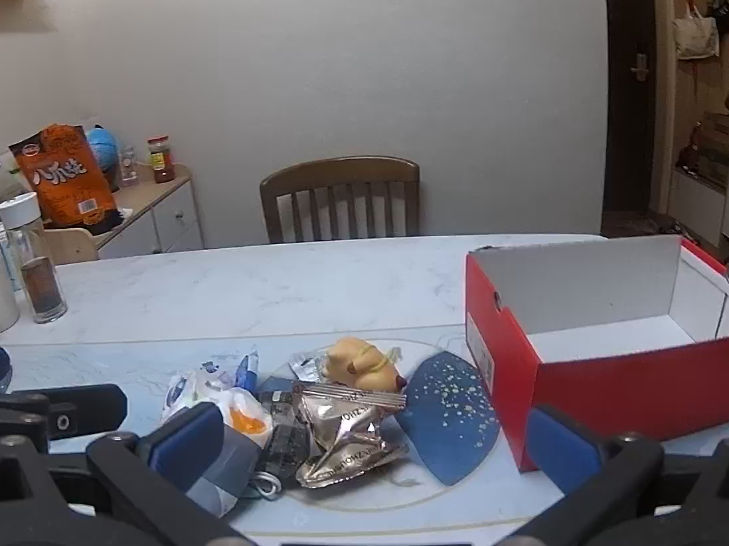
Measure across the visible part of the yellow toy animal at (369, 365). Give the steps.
Actual span ≈ 6.8 cm
Opposite edges: (325, 356), (398, 372)
Span in the image = √((398 − 325)² + (372 − 356)²) = 75 px
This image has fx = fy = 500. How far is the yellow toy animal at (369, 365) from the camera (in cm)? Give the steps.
Distance = focal length × actual span ÷ span in the image = 500 × 6.8 ÷ 75 = 45.3 cm
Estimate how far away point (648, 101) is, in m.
2.712
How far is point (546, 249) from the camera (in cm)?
50.6
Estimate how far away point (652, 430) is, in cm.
36.1
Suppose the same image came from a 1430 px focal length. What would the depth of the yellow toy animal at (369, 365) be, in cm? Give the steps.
Distance = focal length × actual span ÷ span in the image = 1430 × 6.8 ÷ 75 = 129.7 cm
